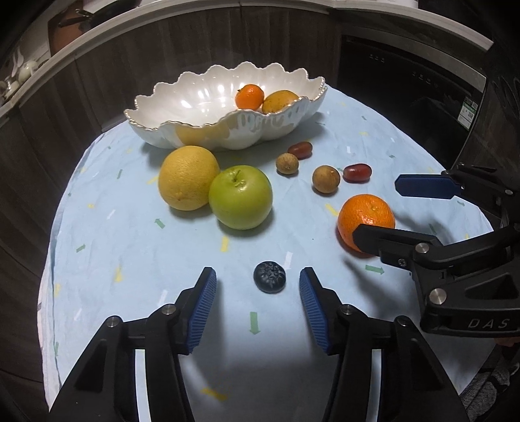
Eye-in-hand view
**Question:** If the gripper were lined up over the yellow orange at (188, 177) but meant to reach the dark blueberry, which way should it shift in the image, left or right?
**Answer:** Right

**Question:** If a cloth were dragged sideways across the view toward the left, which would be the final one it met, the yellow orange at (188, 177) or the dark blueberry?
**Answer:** The yellow orange

